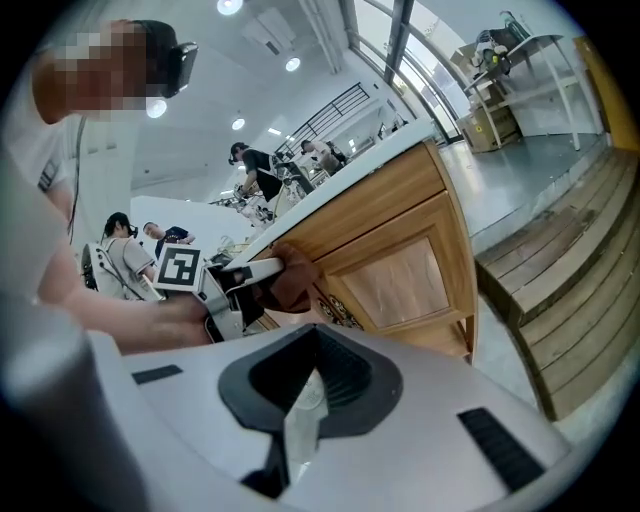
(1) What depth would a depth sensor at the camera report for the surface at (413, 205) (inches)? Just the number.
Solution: 7.5
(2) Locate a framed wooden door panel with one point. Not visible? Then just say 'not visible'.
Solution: (400, 284)
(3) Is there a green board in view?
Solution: No.
